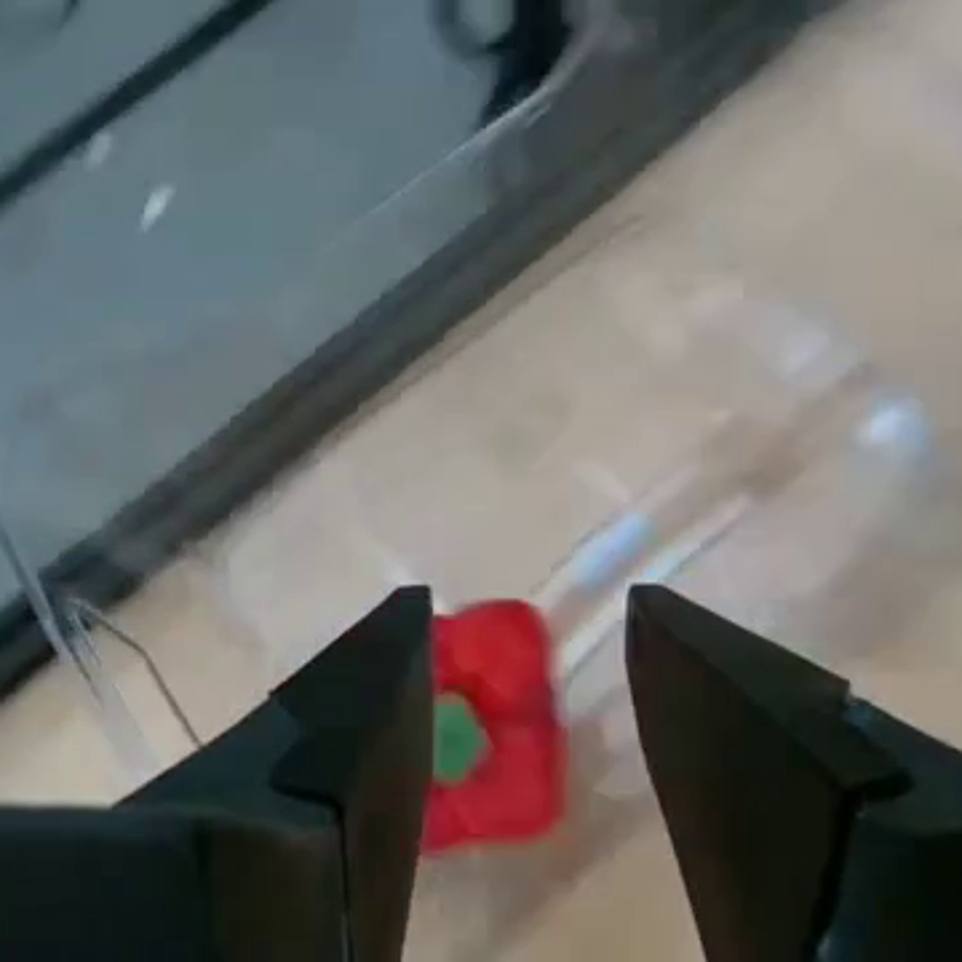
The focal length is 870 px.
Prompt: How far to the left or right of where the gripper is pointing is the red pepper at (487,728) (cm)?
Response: left by 0.1 centimetres

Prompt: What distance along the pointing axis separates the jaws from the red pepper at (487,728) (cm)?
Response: 8.7 centimetres

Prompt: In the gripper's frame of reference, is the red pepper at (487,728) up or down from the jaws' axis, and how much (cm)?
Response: down by 7.5 centimetres

